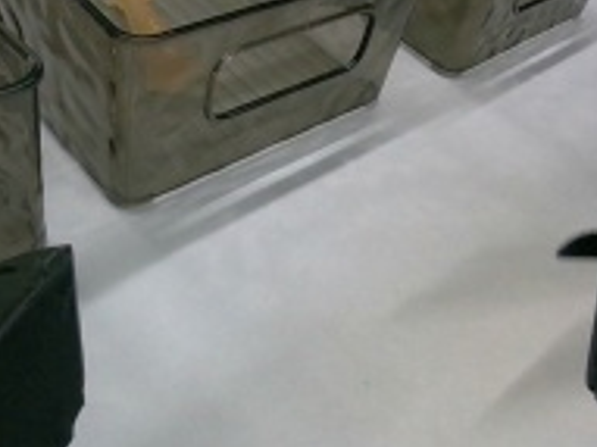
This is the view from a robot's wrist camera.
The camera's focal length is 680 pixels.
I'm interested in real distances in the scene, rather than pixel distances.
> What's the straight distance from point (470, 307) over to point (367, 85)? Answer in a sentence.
The segment joining point (470, 307) and point (367, 85) has a length of 11.6 cm.
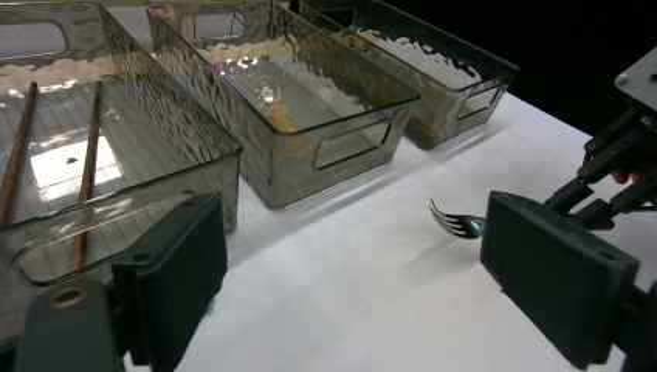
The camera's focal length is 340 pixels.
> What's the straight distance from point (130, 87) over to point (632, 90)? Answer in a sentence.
The segment joining point (130, 87) and point (632, 90) has a length of 41.3 cm.
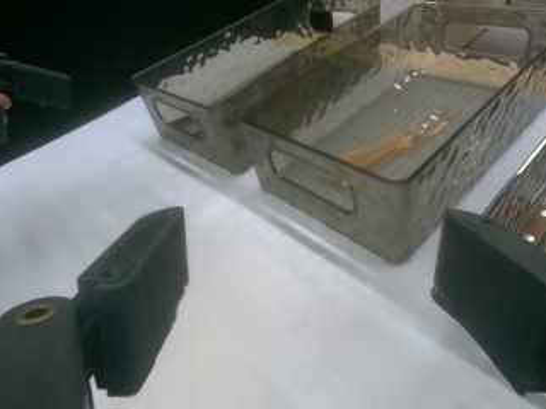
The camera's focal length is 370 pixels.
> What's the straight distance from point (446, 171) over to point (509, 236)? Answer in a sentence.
The segment joining point (446, 171) and point (509, 236) has a length of 16.6 cm.
